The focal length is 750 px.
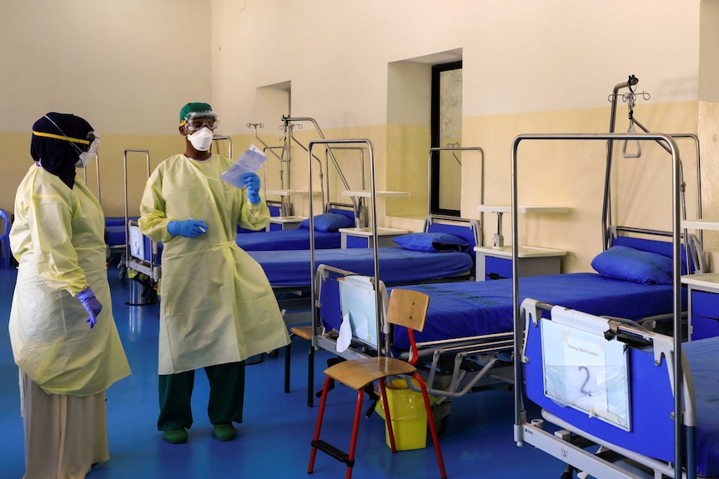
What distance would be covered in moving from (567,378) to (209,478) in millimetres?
1544

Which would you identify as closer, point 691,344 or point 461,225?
point 691,344

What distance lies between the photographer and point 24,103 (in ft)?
28.6

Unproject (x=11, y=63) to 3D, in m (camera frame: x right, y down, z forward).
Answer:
(-3.98, -2.01, 8.58)

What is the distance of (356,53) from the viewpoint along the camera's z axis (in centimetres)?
689

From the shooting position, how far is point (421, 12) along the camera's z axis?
6.11 metres

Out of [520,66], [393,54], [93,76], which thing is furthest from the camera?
[93,76]

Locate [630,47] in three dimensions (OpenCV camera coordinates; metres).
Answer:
(1.62, -1.15, 4.48)

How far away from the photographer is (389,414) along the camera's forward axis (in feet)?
10.3

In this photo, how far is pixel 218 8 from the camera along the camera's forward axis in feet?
31.8

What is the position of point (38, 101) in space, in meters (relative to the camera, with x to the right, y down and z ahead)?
(-3.75, -1.62, 8.79)

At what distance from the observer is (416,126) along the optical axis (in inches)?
265

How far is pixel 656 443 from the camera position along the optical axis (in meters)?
1.93

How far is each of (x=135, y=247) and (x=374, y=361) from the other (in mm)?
3524

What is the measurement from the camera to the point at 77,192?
282 centimetres

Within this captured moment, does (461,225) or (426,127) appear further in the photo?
(426,127)

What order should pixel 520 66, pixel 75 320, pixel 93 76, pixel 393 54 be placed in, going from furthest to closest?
pixel 93 76 > pixel 393 54 > pixel 520 66 > pixel 75 320

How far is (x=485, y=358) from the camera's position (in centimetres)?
346

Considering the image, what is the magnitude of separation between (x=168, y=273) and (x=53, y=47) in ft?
21.6

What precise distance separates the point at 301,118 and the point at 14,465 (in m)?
4.86

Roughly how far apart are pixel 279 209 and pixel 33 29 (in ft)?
11.7

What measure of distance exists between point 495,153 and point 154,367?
9.31 ft

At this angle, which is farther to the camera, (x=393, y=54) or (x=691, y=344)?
(x=393, y=54)
